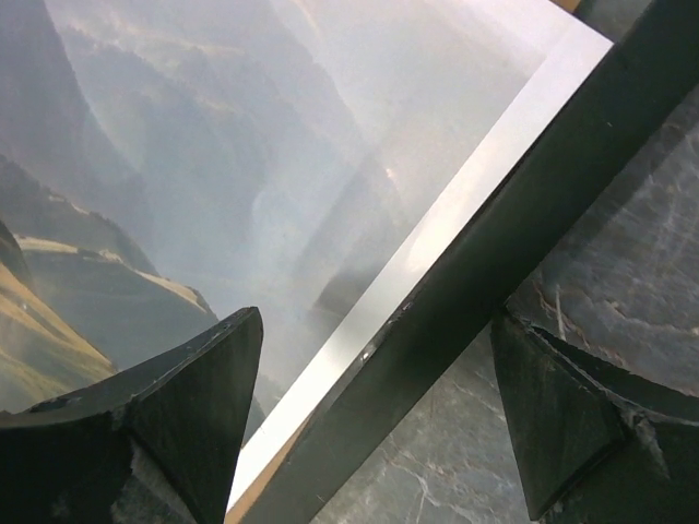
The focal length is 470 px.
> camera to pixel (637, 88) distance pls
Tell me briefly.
Measured from the camera, pixel (637, 88) is 11.4 cm away.
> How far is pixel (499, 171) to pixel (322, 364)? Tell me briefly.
From pixel (499, 171) to pixel (322, 364) it is 9.2 cm.
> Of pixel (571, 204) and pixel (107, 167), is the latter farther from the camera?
Yes.
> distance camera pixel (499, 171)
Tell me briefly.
The estimated depth of pixel (499, 171) from the camera is 13.3 cm.
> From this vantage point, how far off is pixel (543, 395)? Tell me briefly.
Pixel (543, 395) sits 9.8 cm from the camera.
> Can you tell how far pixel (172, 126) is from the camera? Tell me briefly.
In camera coordinates, pixel (172, 126) has a depth of 18.3 cm.
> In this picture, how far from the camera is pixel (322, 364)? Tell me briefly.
Relative to the camera, pixel (322, 364) sits at a depth of 17.4 cm.
